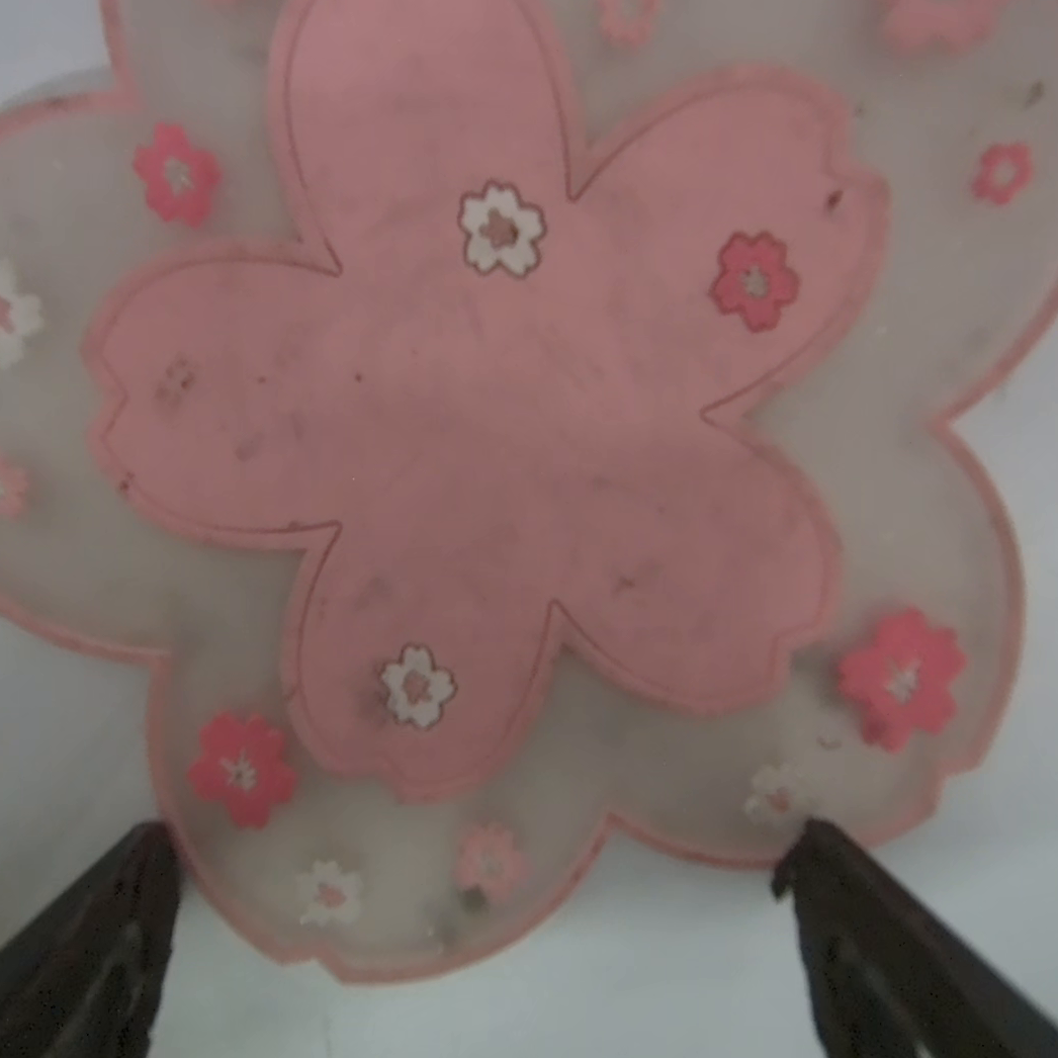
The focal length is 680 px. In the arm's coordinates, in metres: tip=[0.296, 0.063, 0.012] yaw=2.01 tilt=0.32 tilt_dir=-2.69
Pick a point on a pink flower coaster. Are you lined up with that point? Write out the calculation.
Pink flower coaster: at (427, 367)
Going straight down, the gripper lands at: (472, 850)
Gap right in the image: about -0.006 m
Gap up in the image: about 0.063 m
Image right, in the arm's axes = (cos(yaw), sin(yaw)) = (cos(2.01), sin(2.01)) = (-0.425, 0.905)
Image up, in the arm's axes = (-sin(yaw), cos(yaw)) = (-0.905, -0.425)
Move = gap right * image right + gap up * image up = -0.006 * (-0.425, 0.905) + 0.063 * (-0.905, -0.425) = (-0.054, -0.032) m
Target = tip + move = (0.296, 0.063) + (-0.054, -0.032) = (0.242, 0.031) m
Distance to move = sqrt((-0.054)^2 + (-0.032)^2) = 0.063 m
Lined up (within 0.02 m)? 0.063 >= 0.02, so no
